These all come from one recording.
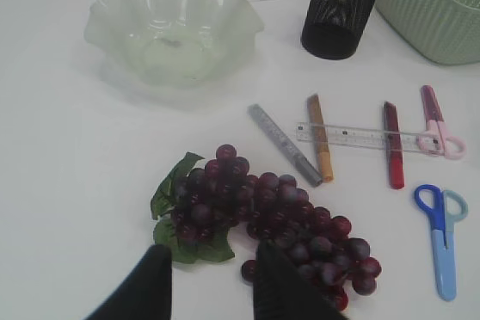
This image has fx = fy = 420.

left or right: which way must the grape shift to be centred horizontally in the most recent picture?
Left.
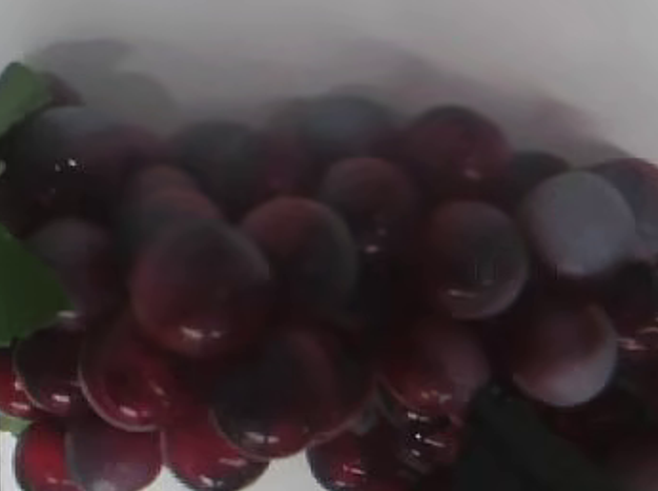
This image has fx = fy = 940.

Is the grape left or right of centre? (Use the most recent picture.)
Left.
